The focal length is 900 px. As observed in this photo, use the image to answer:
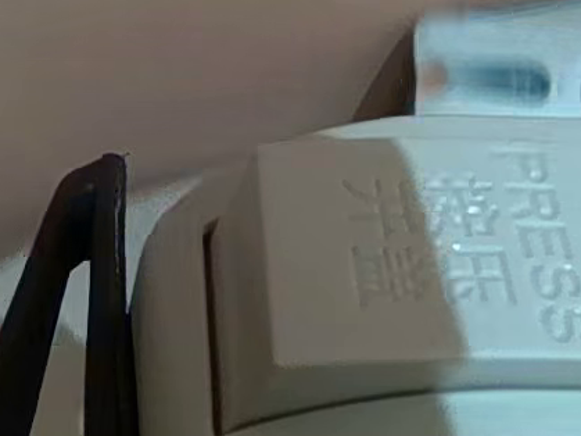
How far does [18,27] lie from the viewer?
1.271 feet

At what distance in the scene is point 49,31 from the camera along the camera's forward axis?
39.5cm

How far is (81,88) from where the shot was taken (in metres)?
0.436

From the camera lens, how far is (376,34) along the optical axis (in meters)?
0.465

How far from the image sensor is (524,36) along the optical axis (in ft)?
1.467

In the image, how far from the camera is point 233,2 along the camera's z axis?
0.413 m

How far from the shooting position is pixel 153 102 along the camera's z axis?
0.461 m

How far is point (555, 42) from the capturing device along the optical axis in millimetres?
447
